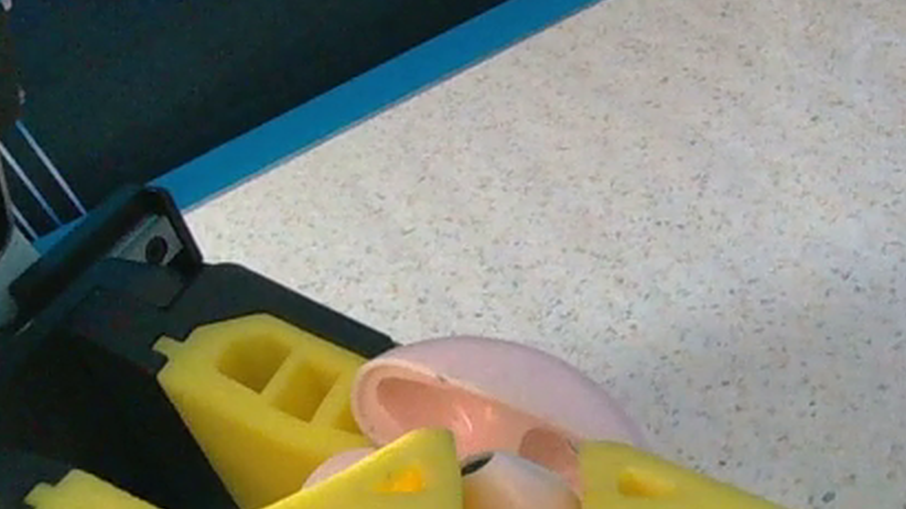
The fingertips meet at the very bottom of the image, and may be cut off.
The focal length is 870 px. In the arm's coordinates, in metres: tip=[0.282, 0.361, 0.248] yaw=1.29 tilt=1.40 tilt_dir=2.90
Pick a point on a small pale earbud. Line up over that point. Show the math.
Small pale earbud: at (521, 507)
Where the gripper would land: (525, 485)
Offset right in the picture ~ 0.001 m
Offset up in the picture ~ -0.008 m
Picture right, in the arm's axes = (cos(yaw), sin(yaw)) = (cos(1.29), sin(1.29)) = (0.277, 0.961)
Picture up, in the arm's axes = (-sin(yaw), cos(yaw)) = (-0.961, 0.277)
Move = offset right * picture right + offset up * picture up = 0.001 * (0.277, 0.961) + (-0.008) * (-0.961, 0.277) = (0.008, -0.001) m
Target = tip + move = (0.282, 0.361) + (0.008, -0.001) = (0.290, 0.360) m
Distance to move = sqrt(0.008**2 + (-0.001)**2) = 0.008 m
Lined up to begin with (within 0.02 m)? 0.008 < 0.02, so yes
